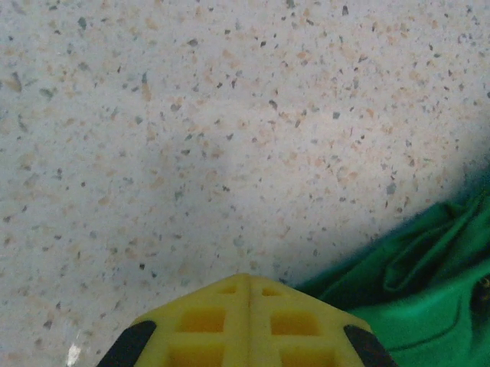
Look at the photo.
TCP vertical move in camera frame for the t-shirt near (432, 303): down
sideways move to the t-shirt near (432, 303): right by 66 millimeters
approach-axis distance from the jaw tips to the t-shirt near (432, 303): 9 millimeters
